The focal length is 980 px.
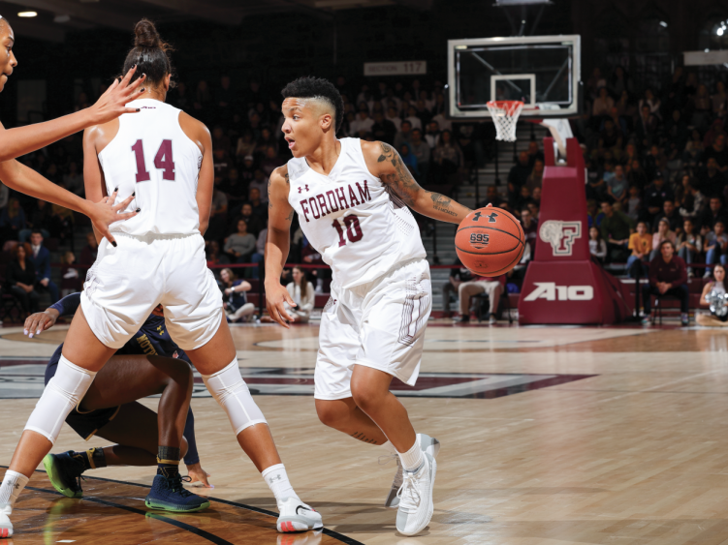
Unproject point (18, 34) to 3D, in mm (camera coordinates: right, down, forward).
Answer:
(-9196, -6355, 26014)

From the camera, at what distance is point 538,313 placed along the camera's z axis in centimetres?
1602

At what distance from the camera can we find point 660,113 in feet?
70.8

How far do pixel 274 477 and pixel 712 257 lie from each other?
46.6 feet

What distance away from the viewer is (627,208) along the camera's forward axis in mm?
19135

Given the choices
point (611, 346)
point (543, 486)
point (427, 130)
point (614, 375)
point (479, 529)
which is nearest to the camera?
point (479, 529)

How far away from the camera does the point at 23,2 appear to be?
21.7 m

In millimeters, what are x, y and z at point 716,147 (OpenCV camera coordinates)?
(6882, -2439, 19222)

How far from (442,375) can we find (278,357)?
259 centimetres

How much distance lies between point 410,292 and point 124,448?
1.59m

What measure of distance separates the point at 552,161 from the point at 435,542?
1267cm

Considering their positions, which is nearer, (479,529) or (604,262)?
(479,529)

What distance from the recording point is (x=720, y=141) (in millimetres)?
19239

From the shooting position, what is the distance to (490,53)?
1535 cm

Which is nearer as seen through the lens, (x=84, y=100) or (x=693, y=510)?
(x=693, y=510)

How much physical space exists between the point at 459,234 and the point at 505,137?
10.9 m

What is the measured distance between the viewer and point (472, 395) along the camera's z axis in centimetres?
789

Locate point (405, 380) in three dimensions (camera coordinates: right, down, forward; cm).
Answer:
(18, 46, 420)

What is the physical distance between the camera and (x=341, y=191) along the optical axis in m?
4.14

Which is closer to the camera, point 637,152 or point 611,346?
point 611,346

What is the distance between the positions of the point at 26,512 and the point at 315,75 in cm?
2178

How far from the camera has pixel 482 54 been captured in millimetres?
15359

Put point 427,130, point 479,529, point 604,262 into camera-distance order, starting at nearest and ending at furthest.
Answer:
point 479,529
point 604,262
point 427,130
